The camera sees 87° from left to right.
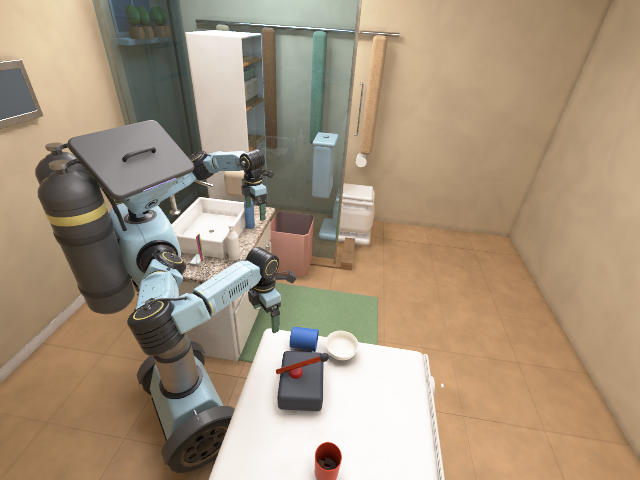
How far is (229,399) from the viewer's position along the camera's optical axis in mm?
1968

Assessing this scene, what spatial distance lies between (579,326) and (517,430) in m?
0.986

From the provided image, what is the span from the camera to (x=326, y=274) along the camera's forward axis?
116.48 inches

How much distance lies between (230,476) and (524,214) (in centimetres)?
349.0

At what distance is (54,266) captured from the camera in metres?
2.251

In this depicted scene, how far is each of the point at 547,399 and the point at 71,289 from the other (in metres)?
3.251

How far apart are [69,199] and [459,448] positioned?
2.076 m

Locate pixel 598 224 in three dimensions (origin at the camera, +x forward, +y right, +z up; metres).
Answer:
(2.335, 1.924, 0.107)

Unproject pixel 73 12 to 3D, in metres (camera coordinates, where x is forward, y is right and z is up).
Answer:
(2.149, -1.568, 1.447)

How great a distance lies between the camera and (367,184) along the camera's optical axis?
3.566m

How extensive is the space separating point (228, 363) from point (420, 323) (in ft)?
4.600

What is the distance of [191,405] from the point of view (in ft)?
5.085

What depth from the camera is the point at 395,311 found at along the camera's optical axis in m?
2.629

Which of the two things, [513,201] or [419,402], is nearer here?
[419,402]

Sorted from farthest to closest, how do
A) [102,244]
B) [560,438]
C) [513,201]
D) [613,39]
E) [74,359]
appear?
[513,201] > [613,39] > [74,359] > [560,438] > [102,244]

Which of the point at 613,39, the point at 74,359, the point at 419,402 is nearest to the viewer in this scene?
the point at 419,402

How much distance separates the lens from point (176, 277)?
972 millimetres

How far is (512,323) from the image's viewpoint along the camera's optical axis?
2.589m

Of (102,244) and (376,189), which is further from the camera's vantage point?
(376,189)

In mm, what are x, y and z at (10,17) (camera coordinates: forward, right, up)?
(1789, -1638, 1178)

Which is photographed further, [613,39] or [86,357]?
[613,39]

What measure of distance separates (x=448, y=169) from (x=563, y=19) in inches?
54.40

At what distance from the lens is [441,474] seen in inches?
36.67
